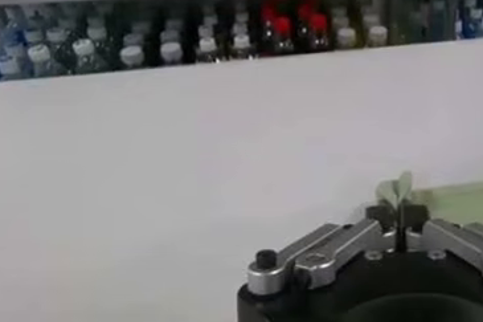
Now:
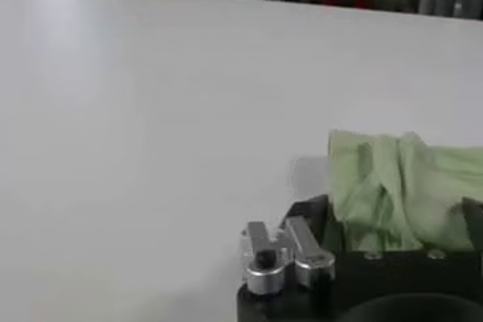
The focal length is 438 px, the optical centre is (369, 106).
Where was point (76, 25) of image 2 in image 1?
out of view
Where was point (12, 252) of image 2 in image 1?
out of view
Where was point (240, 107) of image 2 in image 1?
out of view
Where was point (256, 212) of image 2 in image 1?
out of view
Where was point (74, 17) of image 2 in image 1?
out of view
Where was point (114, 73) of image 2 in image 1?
out of view
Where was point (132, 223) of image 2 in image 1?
out of view
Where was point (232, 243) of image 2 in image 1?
out of view
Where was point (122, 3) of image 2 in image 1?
out of view
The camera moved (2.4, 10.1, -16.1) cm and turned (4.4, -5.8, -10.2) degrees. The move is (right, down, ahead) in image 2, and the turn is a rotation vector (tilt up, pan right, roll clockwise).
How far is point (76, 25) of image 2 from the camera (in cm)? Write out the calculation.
Same point in image 1: out of view, so can't triangulate
Estimated depth: about 40.4 cm
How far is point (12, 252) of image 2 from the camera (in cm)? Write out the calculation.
Same point in image 1: out of view, so can't triangulate
Estimated depth: about 19.4 cm
